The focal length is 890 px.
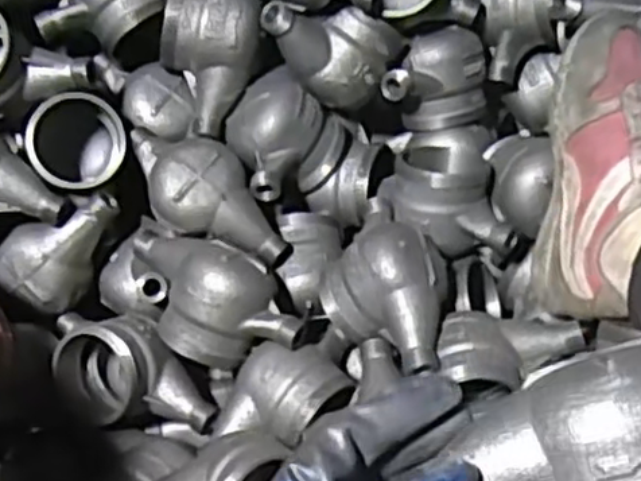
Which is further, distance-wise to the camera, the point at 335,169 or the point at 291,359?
the point at 335,169

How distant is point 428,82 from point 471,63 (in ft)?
0.147

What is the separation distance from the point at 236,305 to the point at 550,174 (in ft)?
0.889

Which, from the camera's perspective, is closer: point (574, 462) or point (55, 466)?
point (574, 462)

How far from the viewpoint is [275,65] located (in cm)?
74.7

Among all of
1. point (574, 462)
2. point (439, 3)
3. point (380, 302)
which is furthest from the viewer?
point (439, 3)

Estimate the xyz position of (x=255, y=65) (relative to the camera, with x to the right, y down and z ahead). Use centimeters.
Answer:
(-5.4, -14.6, 74.0)

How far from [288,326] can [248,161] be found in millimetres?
147

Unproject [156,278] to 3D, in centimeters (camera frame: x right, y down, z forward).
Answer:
(-13.3, 3.1, 71.5)

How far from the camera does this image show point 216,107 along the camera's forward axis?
0.745 m

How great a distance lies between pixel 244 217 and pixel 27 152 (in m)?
0.181

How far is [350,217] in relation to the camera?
2.548ft

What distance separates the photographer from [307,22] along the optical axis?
0.723m

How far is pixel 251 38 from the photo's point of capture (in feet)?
2.359

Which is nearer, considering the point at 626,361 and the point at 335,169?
the point at 626,361

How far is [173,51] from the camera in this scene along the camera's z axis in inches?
28.59

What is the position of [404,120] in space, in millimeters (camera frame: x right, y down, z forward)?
(76, -109, 813)

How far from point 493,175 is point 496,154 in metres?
0.026

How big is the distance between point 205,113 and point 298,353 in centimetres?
21.8

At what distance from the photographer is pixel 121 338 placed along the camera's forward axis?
0.689m

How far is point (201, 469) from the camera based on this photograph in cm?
61.5

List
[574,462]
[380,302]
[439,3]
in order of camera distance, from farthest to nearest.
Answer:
[439,3] > [380,302] > [574,462]

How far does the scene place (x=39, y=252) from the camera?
2.336ft
